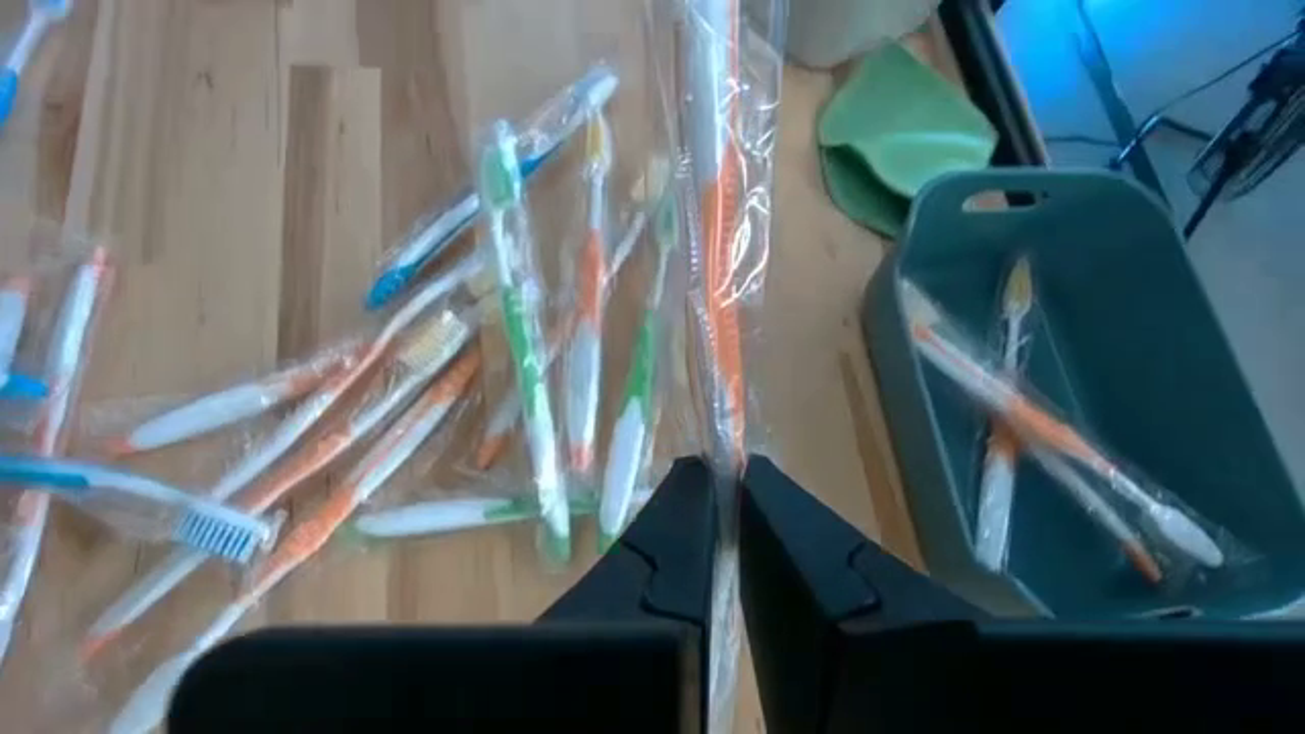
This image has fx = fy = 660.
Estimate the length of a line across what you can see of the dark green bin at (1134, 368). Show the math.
True size ≈ 15.3 cm
Edges: (896, 449), (1234, 362)
Apparent size = sqrt((1234 - 896)^2 + (449 - 362)^2) = 349 px
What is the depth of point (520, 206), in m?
0.30
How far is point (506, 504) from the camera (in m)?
0.28
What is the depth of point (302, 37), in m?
0.34
